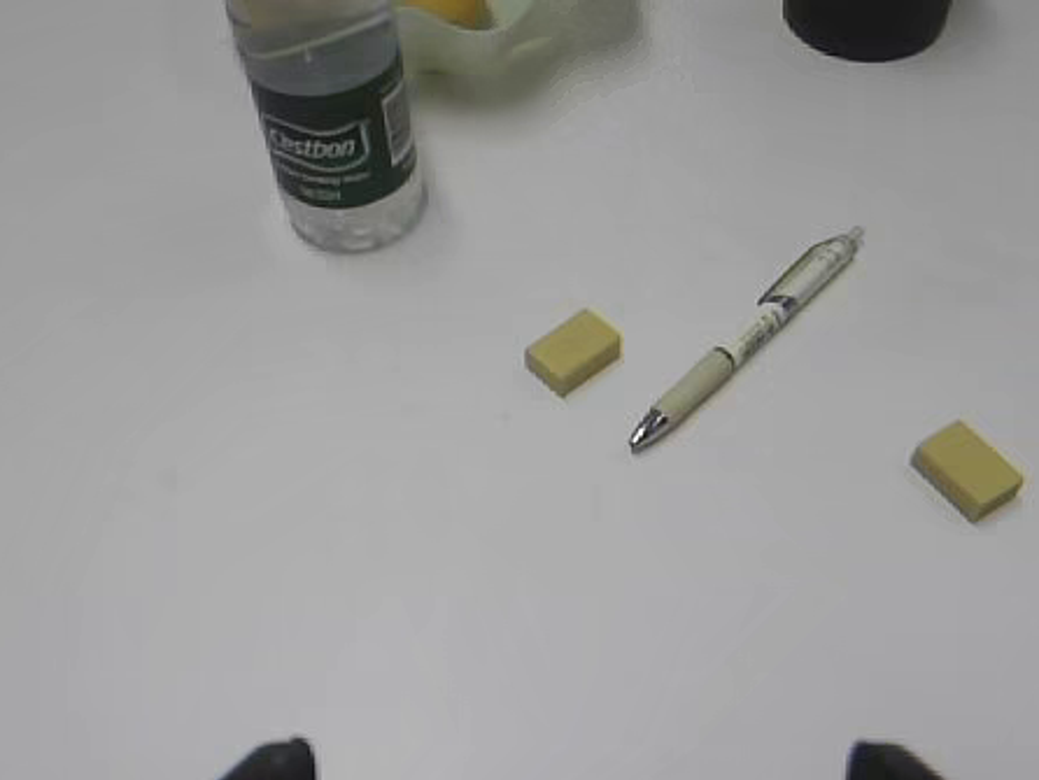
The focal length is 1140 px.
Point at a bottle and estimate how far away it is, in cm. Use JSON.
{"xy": [334, 119], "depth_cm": 42.4}
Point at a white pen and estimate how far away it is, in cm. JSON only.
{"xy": [741, 343], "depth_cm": 44.1}
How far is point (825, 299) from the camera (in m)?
0.462
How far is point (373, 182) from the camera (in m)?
0.453
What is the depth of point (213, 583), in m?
0.394
